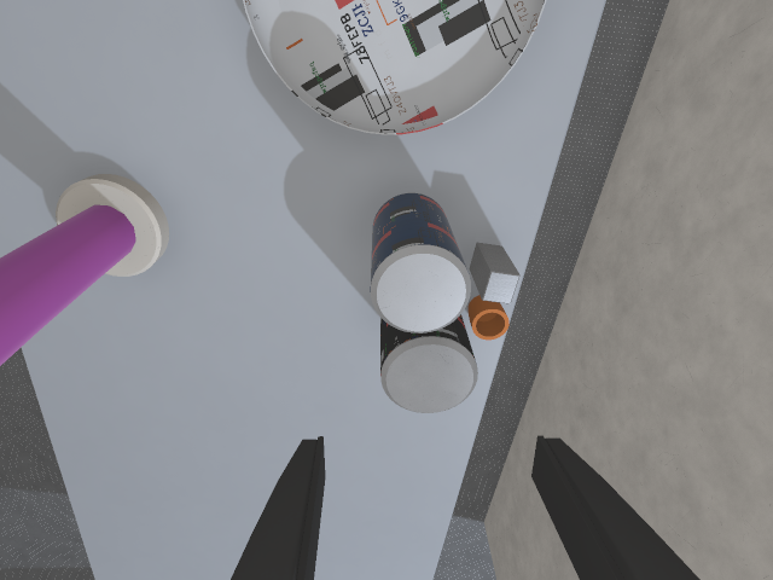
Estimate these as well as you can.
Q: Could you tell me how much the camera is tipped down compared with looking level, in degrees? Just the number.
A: 62
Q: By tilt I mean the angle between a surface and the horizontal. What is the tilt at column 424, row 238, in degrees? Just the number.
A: 90
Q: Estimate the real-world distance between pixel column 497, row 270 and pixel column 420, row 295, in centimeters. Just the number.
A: 9.4
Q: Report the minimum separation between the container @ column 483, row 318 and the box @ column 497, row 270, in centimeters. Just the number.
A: 2.2
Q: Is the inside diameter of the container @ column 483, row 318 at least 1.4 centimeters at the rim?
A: yep
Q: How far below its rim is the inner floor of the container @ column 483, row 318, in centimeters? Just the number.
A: 2.4
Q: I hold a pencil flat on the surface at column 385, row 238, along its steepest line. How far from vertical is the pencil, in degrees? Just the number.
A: 0
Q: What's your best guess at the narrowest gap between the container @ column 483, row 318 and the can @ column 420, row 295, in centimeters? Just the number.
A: 6.1
